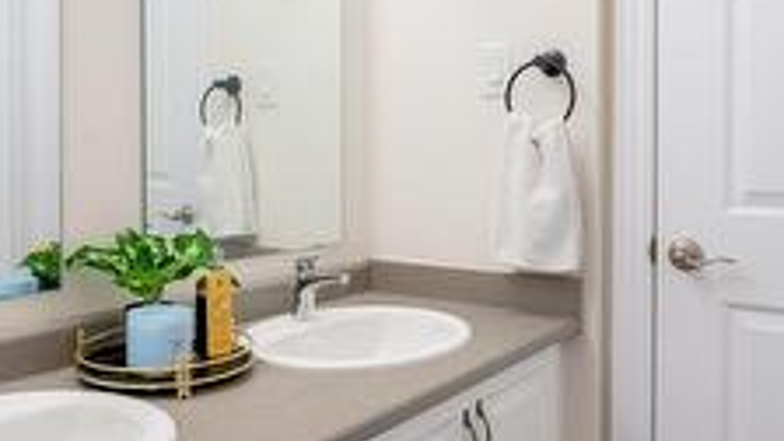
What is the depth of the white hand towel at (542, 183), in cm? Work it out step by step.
Edges: (551, 116), (541, 273)
Physical size ≈ 34.5 cm
Size in the image = √((551 − 541)² + (273 − 116)²) = 157 px
Focal length ≈ 800 px
Depth = focal length × physical size / size in the image = 800 × 34.5 / 157 = 175.8 cm
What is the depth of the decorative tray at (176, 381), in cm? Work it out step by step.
Edges: (73, 355), (249, 372)
Physical size ≈ 28.4 cm
Size in the image = √((249 − 73)² + (372 − 355)²) = 177 px
Depth = focal length × physical size / size in the image = 800 × 28.4 / 177 = 128.4 cm
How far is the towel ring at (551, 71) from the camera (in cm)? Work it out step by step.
Edges: (501, 91), (579, 91)
Physical size ≈ 17.5 cm
Size in the image = 579 − 501 = 78 px
Depth = focal length × physical size / size in the image = 800 × 17.5 / 78 = 179.5 cm
